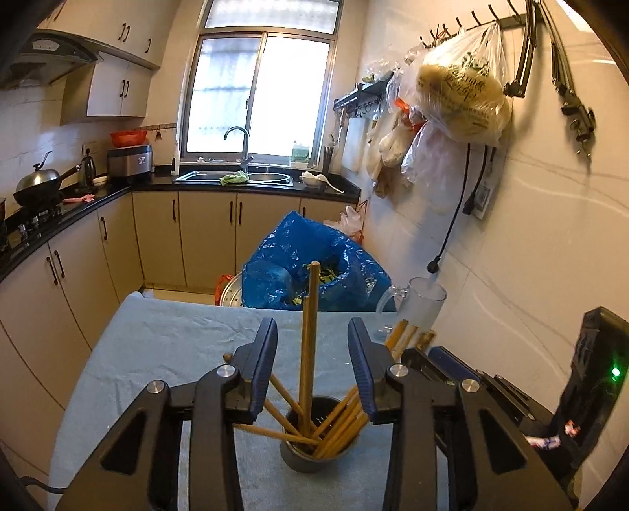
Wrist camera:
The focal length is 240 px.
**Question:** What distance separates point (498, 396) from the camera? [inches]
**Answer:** 4.7 inches from the camera.

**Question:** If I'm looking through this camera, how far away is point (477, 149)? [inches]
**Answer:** Looks like 17.9 inches.

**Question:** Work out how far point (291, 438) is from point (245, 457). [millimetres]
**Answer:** That's roughly 122 millimetres.

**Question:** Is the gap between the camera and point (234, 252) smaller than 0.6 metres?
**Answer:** No

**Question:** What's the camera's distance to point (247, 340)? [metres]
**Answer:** Somewhere near 0.417 metres.

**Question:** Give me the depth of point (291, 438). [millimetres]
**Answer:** Looks like 180 millimetres.

